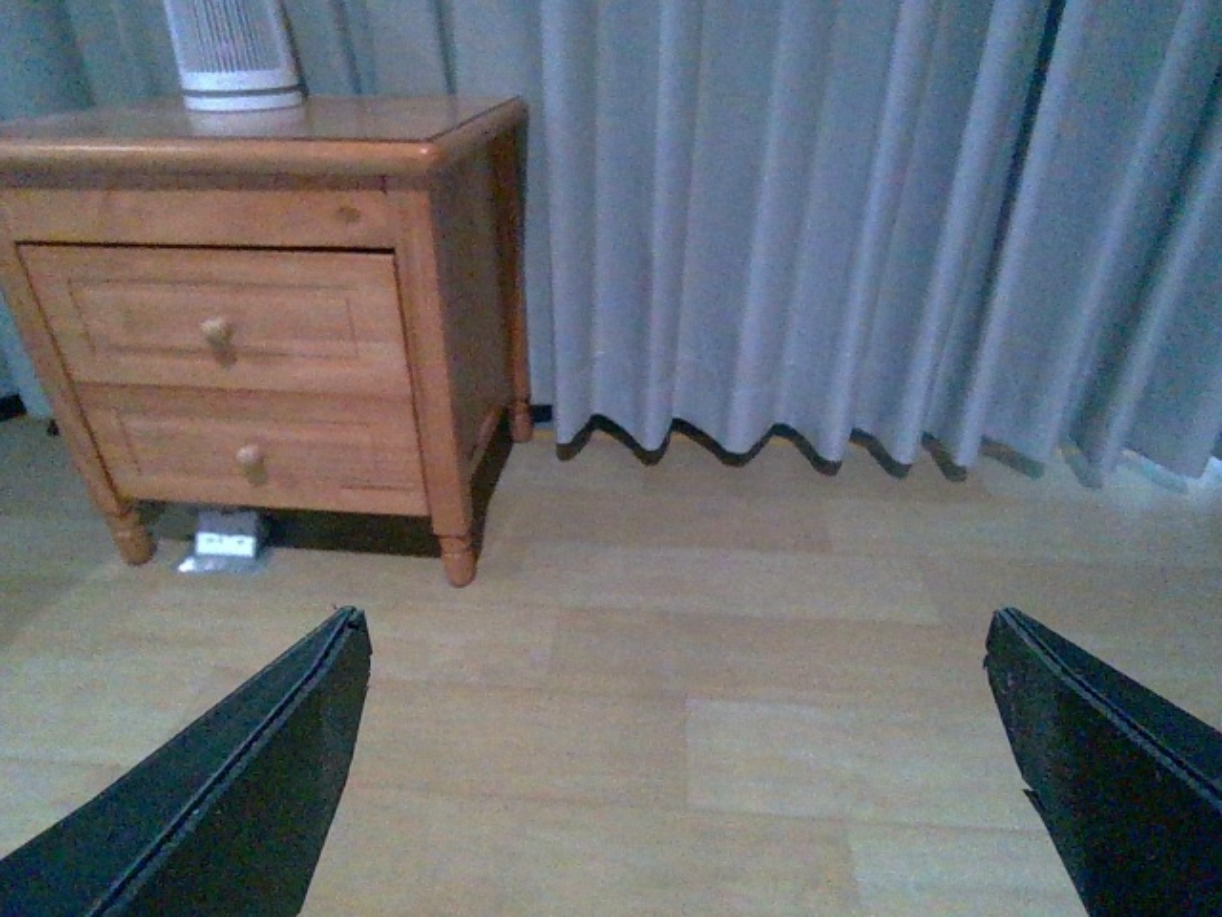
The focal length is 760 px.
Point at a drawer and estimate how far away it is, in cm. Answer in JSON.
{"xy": [138, 316], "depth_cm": 74.5}
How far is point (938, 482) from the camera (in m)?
1.15
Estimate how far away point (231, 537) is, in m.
0.94
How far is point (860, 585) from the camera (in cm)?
93.8
